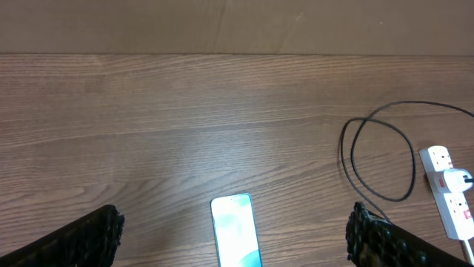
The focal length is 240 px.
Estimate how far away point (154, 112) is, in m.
0.466
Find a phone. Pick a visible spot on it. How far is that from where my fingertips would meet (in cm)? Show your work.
Where the fingertips would meet: at (235, 219), depth ≈ 9.5 cm
Phone: at (231, 208), depth ≈ 44.3 cm
Ahead = object depth - fingertip depth = 44.3 - 9.5 = 34.8 cm
Right of the fingertips ≈ -1.1 cm
Down from the fingertips ≈ 10.2 cm
Distance = √(ahead² + right² + down²) = √(34.8² + (-1.1)² + 10.2²) = 36.3 cm
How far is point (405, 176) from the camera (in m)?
0.555
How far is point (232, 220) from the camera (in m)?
0.438
